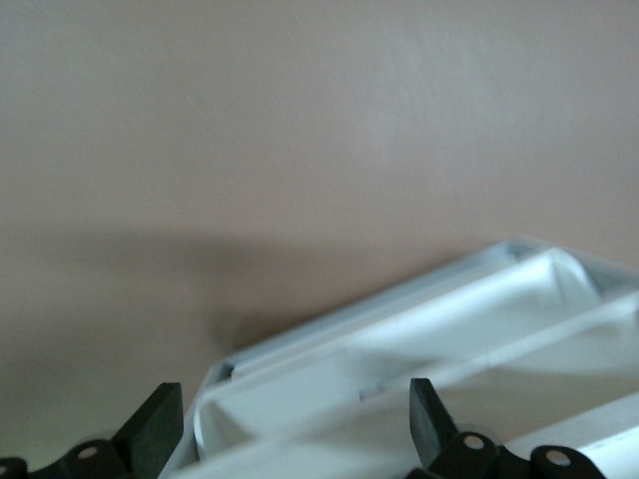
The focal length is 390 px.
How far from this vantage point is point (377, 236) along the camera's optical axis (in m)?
0.33

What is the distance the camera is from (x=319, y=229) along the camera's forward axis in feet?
1.07

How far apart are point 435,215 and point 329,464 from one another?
21.5 centimetres

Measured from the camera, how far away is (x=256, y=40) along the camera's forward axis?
0.964 ft

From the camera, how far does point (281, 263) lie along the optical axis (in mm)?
333

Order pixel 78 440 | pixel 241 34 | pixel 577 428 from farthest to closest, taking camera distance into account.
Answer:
pixel 78 440
pixel 241 34
pixel 577 428

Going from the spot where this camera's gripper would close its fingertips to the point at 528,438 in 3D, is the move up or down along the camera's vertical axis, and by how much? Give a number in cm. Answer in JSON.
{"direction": "down", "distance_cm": 2.0}

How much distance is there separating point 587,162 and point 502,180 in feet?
0.24

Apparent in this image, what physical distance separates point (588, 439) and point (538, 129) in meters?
0.25

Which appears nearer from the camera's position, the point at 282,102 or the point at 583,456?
the point at 583,456

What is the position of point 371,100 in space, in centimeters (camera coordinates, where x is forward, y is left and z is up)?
(30.5, -3.9, 11.4)

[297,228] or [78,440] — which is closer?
[297,228]

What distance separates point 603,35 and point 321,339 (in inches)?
12.78

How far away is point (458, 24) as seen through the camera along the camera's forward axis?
11.62 inches

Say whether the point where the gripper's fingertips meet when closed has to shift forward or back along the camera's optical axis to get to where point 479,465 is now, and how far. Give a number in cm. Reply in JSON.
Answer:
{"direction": "back", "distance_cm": 6.9}

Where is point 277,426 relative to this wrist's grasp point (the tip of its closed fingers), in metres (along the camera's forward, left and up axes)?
(0.089, 0.020, -0.058)

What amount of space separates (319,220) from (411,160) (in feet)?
0.30

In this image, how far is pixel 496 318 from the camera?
0.786 feet

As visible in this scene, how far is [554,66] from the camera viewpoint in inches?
11.93

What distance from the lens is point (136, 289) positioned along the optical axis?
33.4 centimetres

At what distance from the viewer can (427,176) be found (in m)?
0.32

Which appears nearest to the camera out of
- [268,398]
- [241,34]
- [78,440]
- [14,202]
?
[268,398]

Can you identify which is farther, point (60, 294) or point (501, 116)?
point (60, 294)

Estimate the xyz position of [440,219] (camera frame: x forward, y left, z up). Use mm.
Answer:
(328, -100, 21)

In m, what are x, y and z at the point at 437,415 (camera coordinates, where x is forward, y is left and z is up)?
(0.121, -0.036, -0.054)

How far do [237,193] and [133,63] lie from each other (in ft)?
0.41

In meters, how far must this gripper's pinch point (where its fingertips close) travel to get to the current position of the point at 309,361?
0.08
